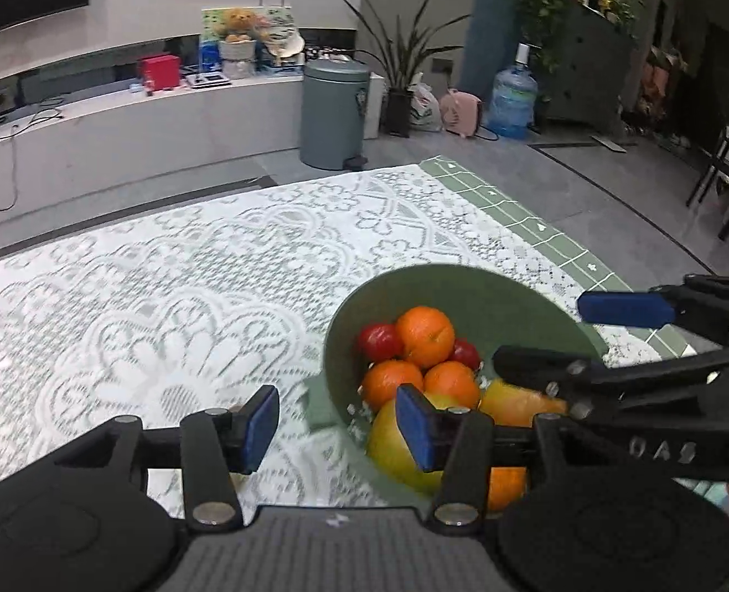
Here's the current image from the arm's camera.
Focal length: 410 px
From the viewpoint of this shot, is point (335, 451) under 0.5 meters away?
yes
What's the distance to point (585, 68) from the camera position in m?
2.281 meters
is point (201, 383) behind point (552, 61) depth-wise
no
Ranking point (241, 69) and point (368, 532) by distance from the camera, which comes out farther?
point (241, 69)
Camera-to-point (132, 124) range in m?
1.172 meters
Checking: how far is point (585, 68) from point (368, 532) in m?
3.182 meters
